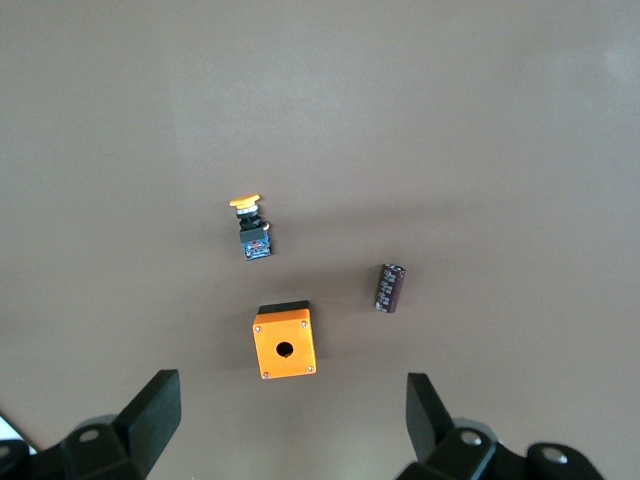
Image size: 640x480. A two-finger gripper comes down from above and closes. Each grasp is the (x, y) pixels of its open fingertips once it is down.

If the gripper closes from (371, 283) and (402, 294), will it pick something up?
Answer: Yes

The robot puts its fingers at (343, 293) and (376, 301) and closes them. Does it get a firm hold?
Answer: No

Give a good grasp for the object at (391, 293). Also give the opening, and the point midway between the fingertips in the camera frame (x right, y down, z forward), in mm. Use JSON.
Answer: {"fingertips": [[370, 282], [404, 288]], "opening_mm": 49, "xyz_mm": [90, 61, 535]}

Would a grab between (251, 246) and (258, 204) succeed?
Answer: No

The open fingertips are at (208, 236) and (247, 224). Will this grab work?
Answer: No

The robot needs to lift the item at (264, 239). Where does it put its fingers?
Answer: [[234, 230], [276, 220]]

